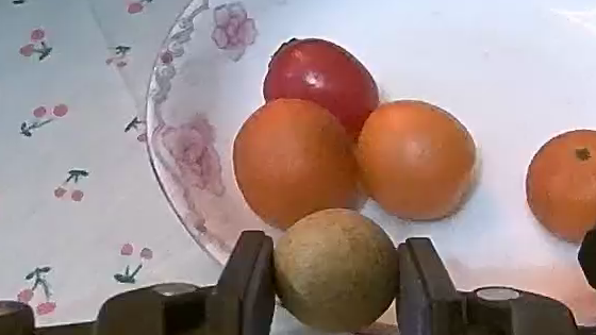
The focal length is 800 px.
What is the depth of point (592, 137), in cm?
20.3
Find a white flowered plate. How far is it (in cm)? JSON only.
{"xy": [542, 23], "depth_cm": 27.1}
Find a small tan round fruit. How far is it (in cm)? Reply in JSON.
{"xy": [334, 265], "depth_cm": 14.6}
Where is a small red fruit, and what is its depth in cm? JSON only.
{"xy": [323, 78], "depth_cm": 22.6}
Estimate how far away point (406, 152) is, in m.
0.21
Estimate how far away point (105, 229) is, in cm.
23.1
